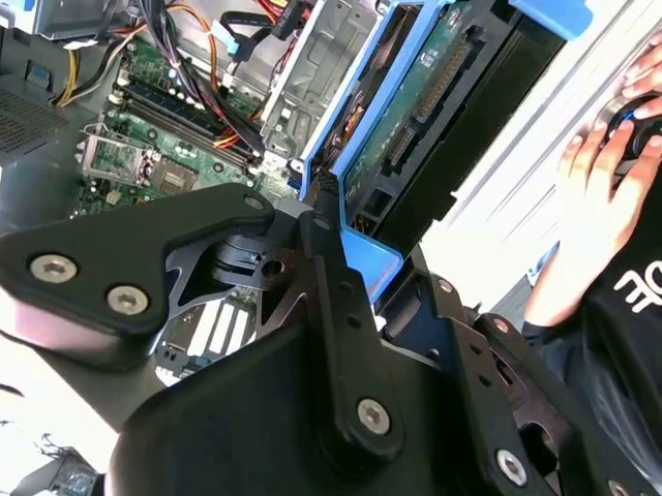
distance camera the spot at [124, 236]
Tell me briefly. Roughly 3.0 in.
what's the real distance the spot at [124, 236] to the spot at [293, 248]
Tell me briefly. Straight line: 1.7 in.
the spot at [529, 283] or the spot at [293, 248] nearer to camera
Tell me briefly. Going with the spot at [293, 248].
